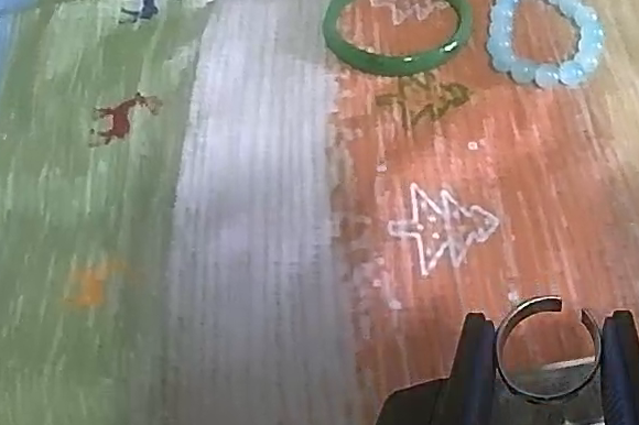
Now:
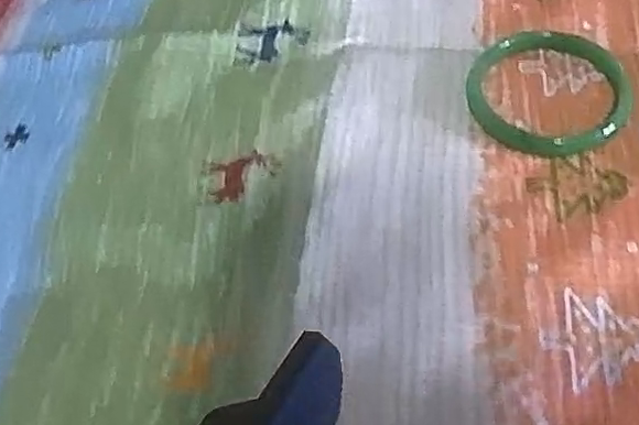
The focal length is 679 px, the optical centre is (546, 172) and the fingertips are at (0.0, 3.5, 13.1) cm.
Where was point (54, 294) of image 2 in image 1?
out of view
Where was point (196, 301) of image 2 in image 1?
[91, 228]
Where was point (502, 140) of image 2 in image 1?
[356, 65]
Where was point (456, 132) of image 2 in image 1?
[314, 62]
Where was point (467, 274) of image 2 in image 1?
[324, 180]
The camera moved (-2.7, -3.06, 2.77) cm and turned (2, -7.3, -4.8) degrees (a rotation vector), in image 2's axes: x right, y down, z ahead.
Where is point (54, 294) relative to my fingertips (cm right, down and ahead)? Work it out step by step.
Same point in image 1: out of view, so can't triangulate
Estimated depth: about 21.6 cm
Right of the camera: about -19.7 cm
Down from the camera: about 4.9 cm
Offset = (right, down, depth) - fingertips = (-19.7, 4.9, 21.6) - (0.0, 3.5, 13.1) = (-19.7, 1.4, 8.5) cm
Between the fingers? no
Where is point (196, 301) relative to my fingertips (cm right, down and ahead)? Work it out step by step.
Same point in image 1: (91, 228)
Lens distortion: too large to triangulate
Estimated depth: about 22.4 cm
Right of the camera: about -13.0 cm
Down from the camera: about 4.8 cm
Offset = (right, down, depth) - fingertips = (-13.0, 4.8, 22.4) - (0.0, 3.5, 13.1) = (-13.0, 1.3, 9.3) cm
Between the fingers? no
